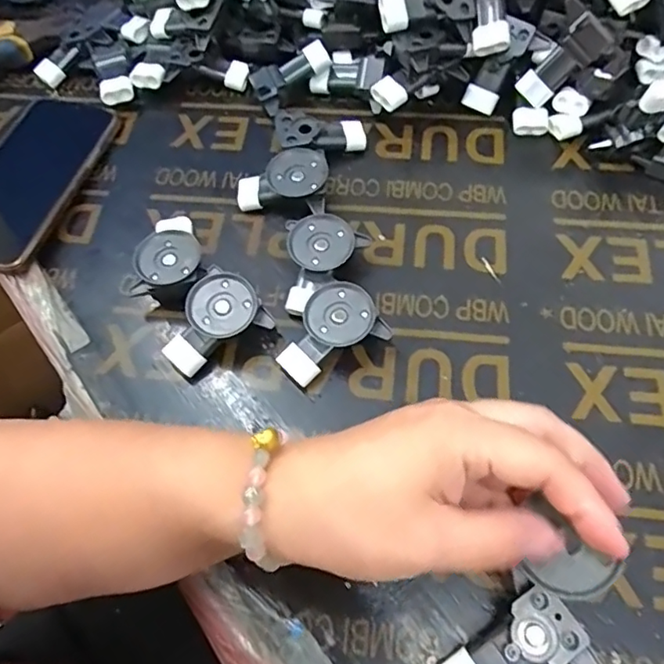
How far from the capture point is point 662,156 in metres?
0.392

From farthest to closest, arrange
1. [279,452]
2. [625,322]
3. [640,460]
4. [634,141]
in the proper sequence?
[634,141] > [625,322] > [640,460] > [279,452]

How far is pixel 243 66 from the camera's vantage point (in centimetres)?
46.2

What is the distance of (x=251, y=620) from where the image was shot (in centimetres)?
29.0

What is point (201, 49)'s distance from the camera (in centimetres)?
44.6

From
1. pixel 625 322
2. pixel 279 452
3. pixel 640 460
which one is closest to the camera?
pixel 279 452

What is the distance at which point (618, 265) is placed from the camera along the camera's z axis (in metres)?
0.378

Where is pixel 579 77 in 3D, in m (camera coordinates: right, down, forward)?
(0.181, -0.186, 0.408)

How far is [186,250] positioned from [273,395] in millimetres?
114

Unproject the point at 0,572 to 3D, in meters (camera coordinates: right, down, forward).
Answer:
(-0.169, 0.123, 0.285)

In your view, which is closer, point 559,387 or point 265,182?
point 559,387

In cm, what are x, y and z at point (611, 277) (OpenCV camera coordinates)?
(18.7, -3.6, 37.4)

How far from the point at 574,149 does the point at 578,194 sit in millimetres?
43

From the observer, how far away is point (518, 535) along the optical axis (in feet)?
0.724

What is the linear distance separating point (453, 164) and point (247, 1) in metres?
0.220

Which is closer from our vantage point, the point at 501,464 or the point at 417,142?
the point at 501,464

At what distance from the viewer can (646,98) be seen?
1.210ft

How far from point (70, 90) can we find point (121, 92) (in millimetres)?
61

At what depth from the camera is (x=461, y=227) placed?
39.8 centimetres

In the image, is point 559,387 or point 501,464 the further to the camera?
point 559,387

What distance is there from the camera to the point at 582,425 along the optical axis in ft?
1.083

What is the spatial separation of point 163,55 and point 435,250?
0.926 feet

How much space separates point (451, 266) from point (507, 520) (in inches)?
7.98
